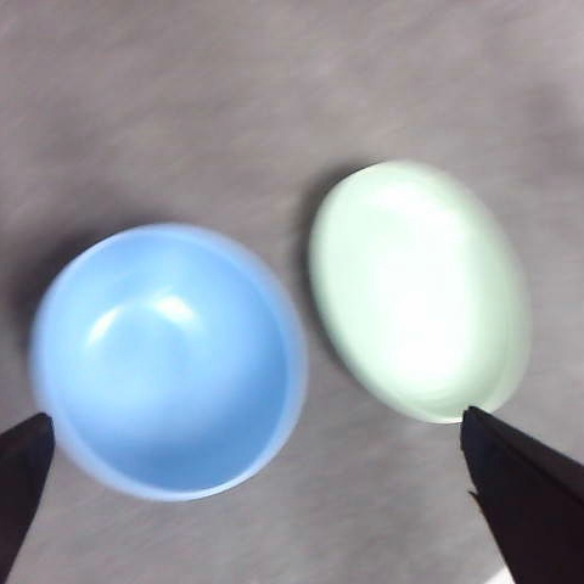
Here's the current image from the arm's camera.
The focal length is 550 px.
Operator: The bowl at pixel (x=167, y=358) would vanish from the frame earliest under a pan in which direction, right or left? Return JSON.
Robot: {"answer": "right"}
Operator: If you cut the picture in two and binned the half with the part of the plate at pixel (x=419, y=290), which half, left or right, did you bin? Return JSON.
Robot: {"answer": "right"}
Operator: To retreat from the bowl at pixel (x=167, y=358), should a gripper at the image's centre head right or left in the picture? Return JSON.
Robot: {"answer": "right"}
